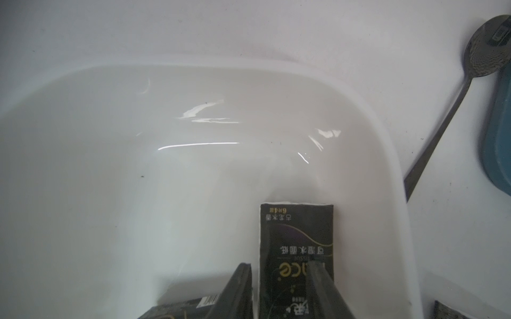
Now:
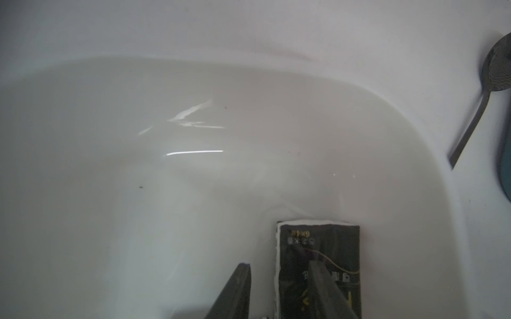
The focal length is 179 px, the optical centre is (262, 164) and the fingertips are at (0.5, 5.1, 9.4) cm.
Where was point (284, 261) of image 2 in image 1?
[263, 235]
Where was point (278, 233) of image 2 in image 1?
[259, 211]
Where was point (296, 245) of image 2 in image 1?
[274, 221]
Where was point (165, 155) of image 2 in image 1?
[166, 148]
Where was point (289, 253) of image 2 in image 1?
[267, 228]
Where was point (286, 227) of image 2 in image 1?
[265, 206]
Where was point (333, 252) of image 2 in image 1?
[308, 228]
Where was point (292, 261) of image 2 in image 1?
[269, 235]
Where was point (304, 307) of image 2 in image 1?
[280, 278]
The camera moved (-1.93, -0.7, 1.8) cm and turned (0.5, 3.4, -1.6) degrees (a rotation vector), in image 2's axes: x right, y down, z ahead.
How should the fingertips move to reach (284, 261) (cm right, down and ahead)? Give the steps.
Match in image 1: (263, 235)
Lens distortion: small
With the camera's turn undone = (263, 235) rotated by (-0.5, -3.4, 1.6) degrees = (250, 237)
Parallax in x = 250 - 284 = -34 px
Pixels from centre = 250 - 262 = -12 px
Depth = (focal length · move right - pixels from centre · move ahead) / parallax = (179 · (-1.93) - (-12) · 1.8) / (-34) = (-345.47 - (-21.6)) / (-34) = -323.87 / (-34) = 9.5 cm
Right of the camera ≈ 1.2 cm
Down from the camera ≈ 4.8 cm
Offset = (right, down, depth) - fingertips = (1.2, 4.8, 9.5) - (0.5, 5.1, 9.4) = (0.7, -0.3, 0.1) cm
If I closed now, would that point be between the fingertips? yes
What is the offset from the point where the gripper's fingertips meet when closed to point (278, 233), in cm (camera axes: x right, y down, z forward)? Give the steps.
Match in image 1: (259, 211)
Lens distortion: small
With the camera's turn undone = (259, 211) rotated by (-0.5, -3.4, 1.6) degrees = (247, 213)
Parallax in x = 247 - 278 = -31 px
Pixels from centre = 247 - 262 = -15 px
Depth = (focal length · move right - pixels from centre · move ahead) / parallax = (179 · (-1.93) - (-15) · 1.8) / (-31) = (-345.47 - (-27)) / (-31) = -318.47 / (-31) = 10.3 cm
Right of the camera ≈ 0.9 cm
Down from the camera ≈ 3.7 cm
Offset = (right, down, depth) - fingertips = (0.9, 3.7, 10.3) - (0.5, 5.1, 9.4) = (0.4, -1.4, 0.9) cm
If I closed now, would that point be between the fingertips? maybe
